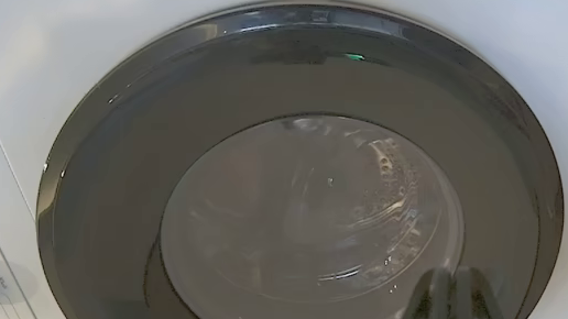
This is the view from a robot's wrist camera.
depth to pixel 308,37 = 43.0 centimetres
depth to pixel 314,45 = 43.3 centimetres
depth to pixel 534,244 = 52.1 centimetres
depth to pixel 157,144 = 49.1 centimetres
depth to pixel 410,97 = 45.6 centimetres
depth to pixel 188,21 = 46.6 centimetres
